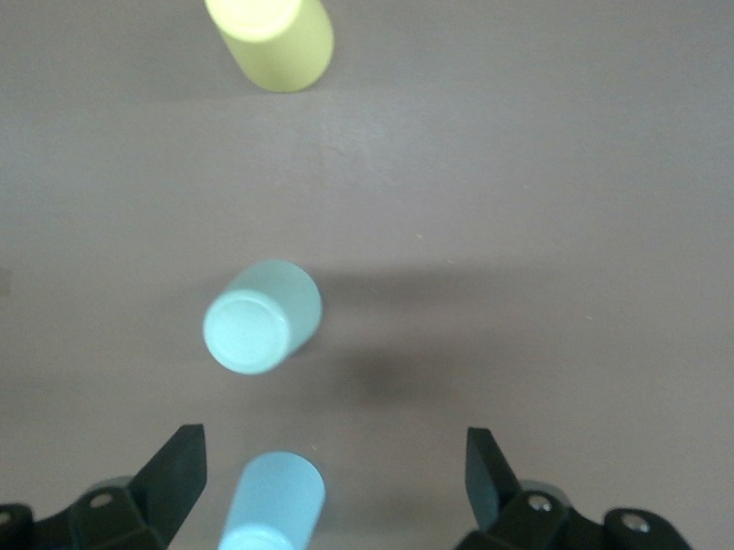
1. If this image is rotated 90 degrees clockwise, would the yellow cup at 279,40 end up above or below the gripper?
Above
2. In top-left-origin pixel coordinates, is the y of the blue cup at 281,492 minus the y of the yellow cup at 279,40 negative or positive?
Positive
